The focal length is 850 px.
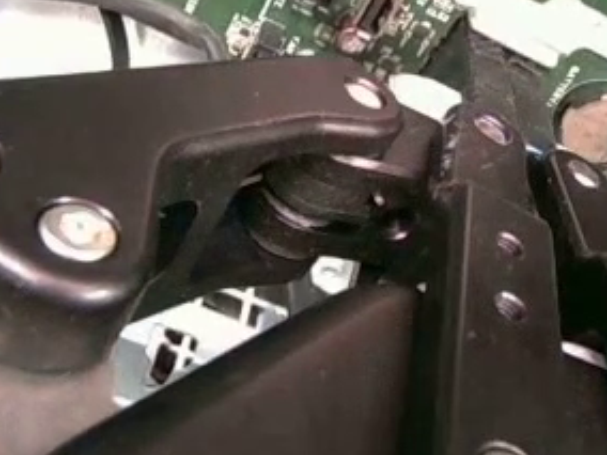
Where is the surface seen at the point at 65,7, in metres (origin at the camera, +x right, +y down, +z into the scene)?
(-0.059, -0.056, 0.218)

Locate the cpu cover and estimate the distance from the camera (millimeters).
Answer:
(507, 11), 188 millimeters

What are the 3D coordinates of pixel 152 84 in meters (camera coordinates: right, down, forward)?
(-0.016, -0.016, 0.095)

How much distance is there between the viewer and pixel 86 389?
0.239 feet

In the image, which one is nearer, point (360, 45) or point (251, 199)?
point (251, 199)

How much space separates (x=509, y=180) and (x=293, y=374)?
0.050 meters

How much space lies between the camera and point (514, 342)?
0.254ft

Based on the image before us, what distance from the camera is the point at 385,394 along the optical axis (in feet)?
0.248

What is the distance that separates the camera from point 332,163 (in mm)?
108

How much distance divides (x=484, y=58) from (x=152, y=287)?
0.251ft

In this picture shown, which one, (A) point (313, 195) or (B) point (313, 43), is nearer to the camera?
(A) point (313, 195)

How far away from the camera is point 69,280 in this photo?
69 millimetres

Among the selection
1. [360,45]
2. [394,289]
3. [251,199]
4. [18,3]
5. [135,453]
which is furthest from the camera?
[18,3]

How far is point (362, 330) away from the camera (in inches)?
3.17

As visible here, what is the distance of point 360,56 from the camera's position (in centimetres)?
20.5

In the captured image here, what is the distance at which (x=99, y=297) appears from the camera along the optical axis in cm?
7.0
